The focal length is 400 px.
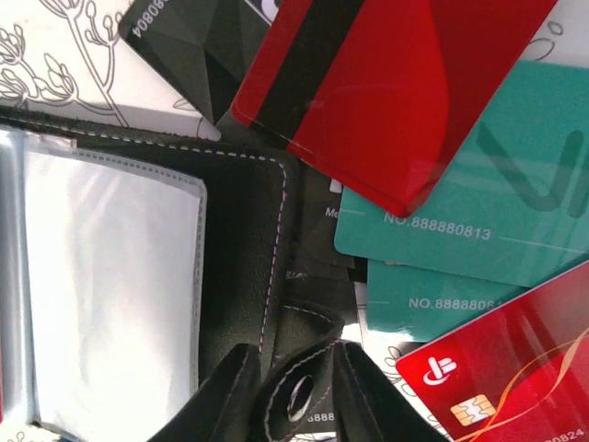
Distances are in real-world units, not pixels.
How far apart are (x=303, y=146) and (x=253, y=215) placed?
2.2 cm

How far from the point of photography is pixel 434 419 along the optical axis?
12.0cm

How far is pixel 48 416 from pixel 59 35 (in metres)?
0.115

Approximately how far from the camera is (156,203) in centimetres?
9.5

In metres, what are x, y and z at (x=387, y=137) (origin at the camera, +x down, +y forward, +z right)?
(-0.021, 0.098, 0.023)

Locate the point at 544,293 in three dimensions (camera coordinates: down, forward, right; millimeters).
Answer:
(19, 103, 66)

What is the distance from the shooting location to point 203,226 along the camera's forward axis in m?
0.096

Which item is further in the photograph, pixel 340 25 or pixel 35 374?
pixel 35 374

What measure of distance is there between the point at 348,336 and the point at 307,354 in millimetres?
14

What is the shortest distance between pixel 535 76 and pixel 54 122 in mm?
122

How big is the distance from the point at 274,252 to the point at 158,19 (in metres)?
0.066

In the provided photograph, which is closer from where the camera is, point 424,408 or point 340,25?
point 340,25

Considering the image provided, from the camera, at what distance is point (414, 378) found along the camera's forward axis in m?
0.116

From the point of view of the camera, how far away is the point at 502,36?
0.090 meters

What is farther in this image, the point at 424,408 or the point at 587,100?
the point at 424,408

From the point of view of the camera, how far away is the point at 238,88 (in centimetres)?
10.1

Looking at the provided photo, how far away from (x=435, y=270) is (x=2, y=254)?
0.119 meters

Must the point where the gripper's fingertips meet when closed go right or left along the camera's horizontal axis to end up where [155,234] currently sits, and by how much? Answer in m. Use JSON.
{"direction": "left", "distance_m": 0.036}

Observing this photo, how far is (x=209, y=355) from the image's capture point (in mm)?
113

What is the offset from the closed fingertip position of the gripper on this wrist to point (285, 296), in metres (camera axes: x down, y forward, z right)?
(-0.013, 0.018, -0.004)

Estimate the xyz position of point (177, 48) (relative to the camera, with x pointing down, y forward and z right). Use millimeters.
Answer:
(-44, 101, -30)

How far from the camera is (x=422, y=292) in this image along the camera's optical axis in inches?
4.28

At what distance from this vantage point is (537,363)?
0.109 meters

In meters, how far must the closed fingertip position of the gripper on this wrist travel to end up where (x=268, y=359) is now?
0.022

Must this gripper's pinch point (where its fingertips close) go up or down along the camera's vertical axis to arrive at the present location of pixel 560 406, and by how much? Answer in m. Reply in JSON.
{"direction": "down", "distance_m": 0.019}
